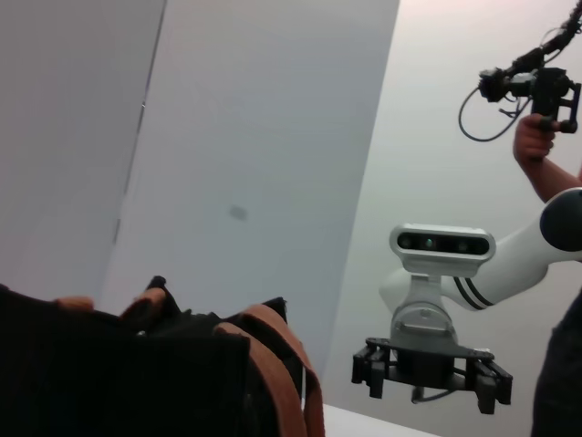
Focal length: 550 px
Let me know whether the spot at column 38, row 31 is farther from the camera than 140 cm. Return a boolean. false
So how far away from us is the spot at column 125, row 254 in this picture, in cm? 94.8 cm, roughly.
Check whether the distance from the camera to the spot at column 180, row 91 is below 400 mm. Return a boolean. false
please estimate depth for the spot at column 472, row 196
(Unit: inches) Maybe 65.1 in.
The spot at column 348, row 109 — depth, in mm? The spot at column 348, row 109 sits about 987 mm away.
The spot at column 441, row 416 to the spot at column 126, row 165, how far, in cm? Around 130.2 cm, point to point.
